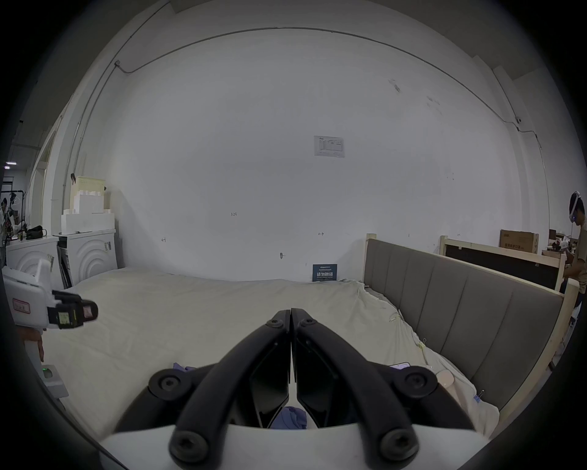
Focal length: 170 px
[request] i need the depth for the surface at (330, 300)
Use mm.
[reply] 848
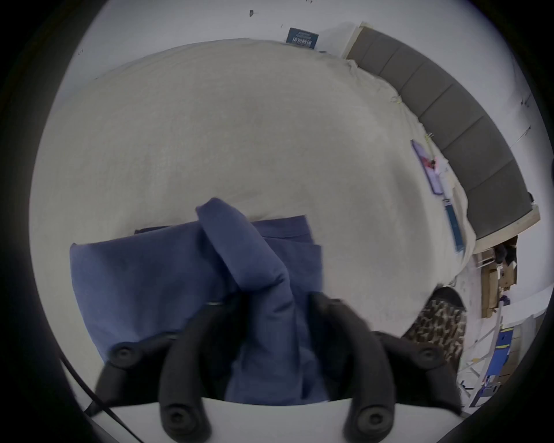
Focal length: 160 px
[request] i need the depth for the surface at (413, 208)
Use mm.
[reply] 235
